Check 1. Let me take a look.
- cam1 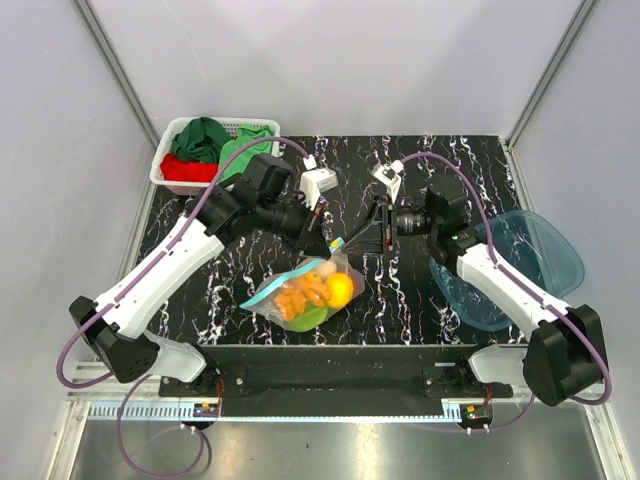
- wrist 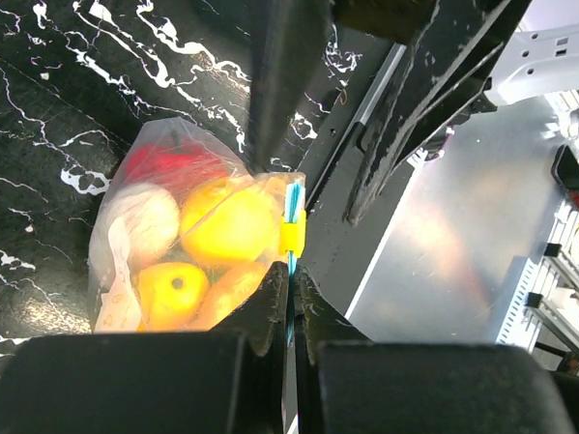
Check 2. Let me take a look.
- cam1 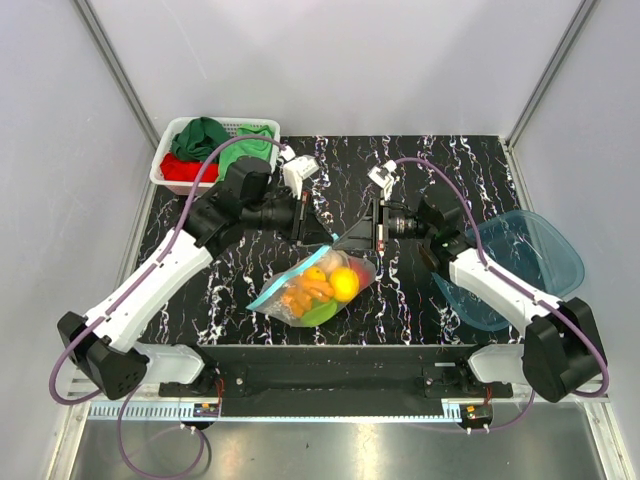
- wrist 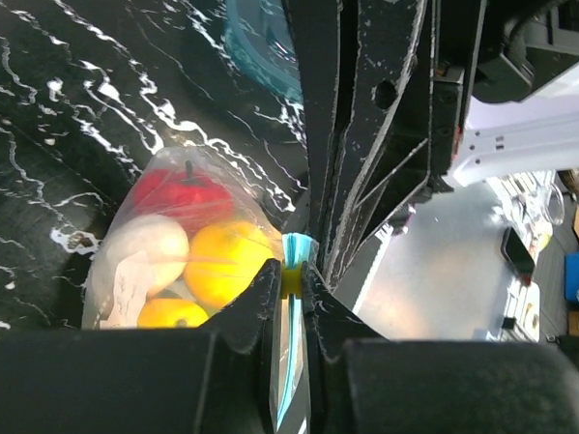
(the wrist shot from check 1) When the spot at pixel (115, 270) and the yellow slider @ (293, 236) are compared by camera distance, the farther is the spot at pixel (115, 270).
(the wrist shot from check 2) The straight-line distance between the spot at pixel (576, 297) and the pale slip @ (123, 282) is 359.7 cm.
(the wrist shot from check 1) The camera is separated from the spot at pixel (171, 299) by 22.9 cm.
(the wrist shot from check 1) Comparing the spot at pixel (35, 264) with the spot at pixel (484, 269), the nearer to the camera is the spot at pixel (35, 264).
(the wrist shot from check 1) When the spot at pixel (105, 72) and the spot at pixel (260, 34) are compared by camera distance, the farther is the spot at pixel (105, 72).
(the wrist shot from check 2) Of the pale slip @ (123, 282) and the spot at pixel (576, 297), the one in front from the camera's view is the pale slip @ (123, 282).
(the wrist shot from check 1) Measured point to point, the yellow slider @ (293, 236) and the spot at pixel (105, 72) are 32.0 cm apart.
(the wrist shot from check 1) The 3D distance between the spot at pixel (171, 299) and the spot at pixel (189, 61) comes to 27.2 cm.
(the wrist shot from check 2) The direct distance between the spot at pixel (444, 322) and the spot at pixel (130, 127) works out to 59.1 cm.
